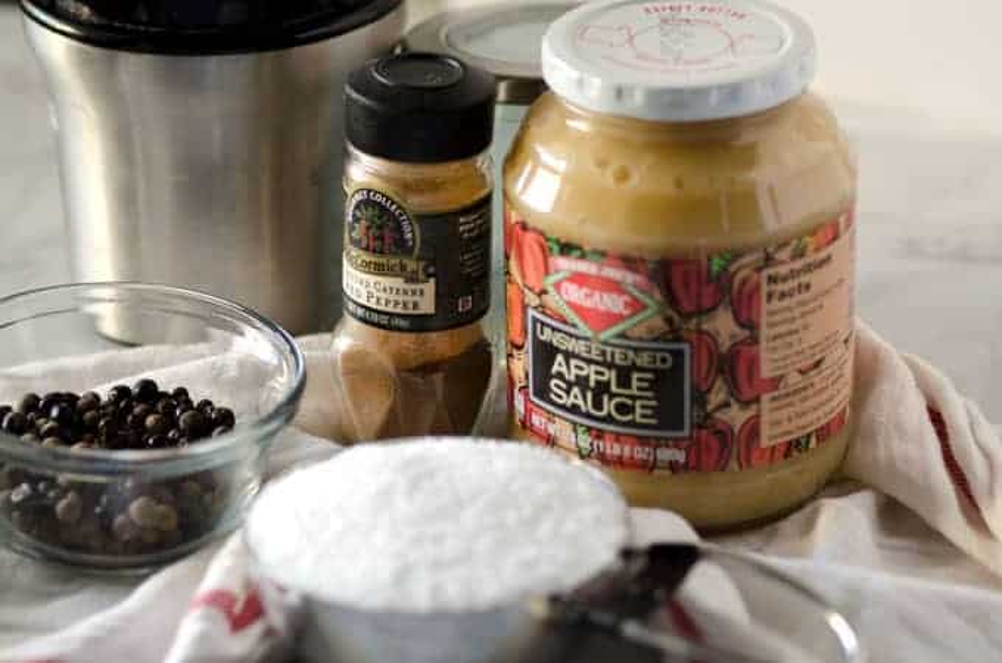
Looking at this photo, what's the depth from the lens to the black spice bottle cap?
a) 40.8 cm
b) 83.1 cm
b
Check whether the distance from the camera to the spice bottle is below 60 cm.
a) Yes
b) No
b
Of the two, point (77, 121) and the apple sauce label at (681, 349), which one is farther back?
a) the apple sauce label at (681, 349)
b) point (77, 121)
b
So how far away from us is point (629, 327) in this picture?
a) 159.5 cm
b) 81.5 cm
b
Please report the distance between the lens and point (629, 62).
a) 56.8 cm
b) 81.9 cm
b
